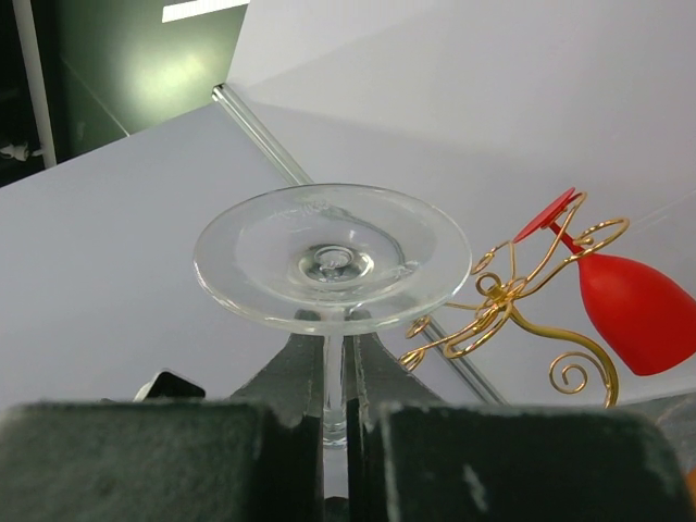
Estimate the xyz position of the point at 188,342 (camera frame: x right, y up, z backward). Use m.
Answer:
(-0.266, -0.135, -0.778)

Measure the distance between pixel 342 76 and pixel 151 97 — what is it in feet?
3.370

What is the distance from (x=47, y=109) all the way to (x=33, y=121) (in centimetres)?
16.8

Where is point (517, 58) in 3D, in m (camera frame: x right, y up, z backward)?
(0.217, 0.261, -0.604)

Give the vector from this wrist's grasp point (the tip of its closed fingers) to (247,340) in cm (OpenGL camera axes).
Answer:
(-17.2, -12.3, -67.0)

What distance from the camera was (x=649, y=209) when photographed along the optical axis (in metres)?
0.593

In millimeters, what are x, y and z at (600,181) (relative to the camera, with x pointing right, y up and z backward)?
(330, 104, -614)

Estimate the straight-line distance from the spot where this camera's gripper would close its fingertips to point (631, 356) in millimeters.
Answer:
380

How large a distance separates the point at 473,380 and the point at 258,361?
44.5 centimetres

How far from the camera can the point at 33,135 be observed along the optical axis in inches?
89.59

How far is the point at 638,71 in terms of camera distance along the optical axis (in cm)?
52.6

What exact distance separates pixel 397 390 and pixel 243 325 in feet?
2.550

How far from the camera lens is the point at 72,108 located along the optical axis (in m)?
2.038

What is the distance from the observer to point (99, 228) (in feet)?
2.616

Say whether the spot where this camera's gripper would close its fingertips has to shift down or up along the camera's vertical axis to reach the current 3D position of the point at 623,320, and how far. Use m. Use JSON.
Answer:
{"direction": "down", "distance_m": 0.035}

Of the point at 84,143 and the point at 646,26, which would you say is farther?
the point at 84,143

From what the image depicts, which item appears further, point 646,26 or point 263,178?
point 263,178

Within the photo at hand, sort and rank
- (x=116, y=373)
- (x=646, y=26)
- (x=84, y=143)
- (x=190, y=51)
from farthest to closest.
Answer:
1. (x=84, y=143)
2. (x=190, y=51)
3. (x=116, y=373)
4. (x=646, y=26)

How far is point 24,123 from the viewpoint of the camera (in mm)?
2215

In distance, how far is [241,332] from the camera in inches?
32.39

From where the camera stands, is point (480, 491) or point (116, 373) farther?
point (116, 373)

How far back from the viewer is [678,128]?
53.0cm

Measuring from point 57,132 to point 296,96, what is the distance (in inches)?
74.87

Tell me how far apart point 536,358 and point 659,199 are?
36.8 centimetres

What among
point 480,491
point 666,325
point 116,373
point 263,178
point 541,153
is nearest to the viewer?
point 480,491

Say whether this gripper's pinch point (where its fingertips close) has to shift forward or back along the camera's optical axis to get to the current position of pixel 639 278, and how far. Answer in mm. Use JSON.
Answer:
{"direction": "forward", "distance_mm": 267}

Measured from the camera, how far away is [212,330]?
802mm
